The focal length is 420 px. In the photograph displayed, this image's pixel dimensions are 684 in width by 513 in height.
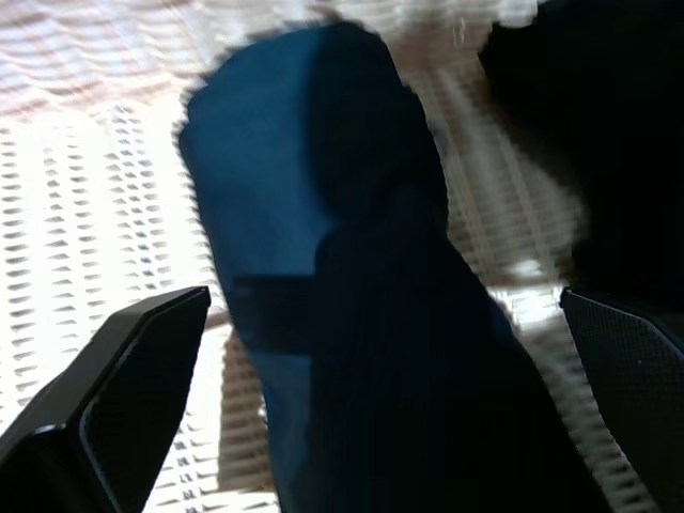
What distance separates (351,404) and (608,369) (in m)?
0.05

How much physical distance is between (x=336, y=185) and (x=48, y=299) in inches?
4.67

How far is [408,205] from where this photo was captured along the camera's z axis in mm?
115

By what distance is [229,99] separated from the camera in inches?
4.74

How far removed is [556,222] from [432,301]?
9.8 centimetres

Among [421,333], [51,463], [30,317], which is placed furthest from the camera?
[30,317]

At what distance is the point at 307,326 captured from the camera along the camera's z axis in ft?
0.35

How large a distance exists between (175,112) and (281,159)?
81 mm

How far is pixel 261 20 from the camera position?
0.15 meters

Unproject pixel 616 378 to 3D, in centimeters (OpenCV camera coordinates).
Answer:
(5.5, 2.4, 8.3)

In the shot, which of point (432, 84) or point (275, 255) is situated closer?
point (275, 255)

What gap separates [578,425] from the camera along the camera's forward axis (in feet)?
0.52

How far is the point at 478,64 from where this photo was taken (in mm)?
183

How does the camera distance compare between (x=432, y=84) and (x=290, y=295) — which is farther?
(x=432, y=84)

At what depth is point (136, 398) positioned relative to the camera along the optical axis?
0.255ft

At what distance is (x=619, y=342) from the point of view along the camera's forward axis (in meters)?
0.08

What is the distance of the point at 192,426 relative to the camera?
14.6 centimetres

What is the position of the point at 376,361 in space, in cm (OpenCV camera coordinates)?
(0.8, 2.1, 8.8)

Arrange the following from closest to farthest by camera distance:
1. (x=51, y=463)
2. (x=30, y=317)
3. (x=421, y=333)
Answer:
(x=51, y=463), (x=421, y=333), (x=30, y=317)

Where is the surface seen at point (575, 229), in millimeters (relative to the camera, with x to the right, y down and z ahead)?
(96, -13, 170)

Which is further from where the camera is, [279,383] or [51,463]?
[279,383]

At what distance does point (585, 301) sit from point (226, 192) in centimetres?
9.7

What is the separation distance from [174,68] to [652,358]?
0.17 metres
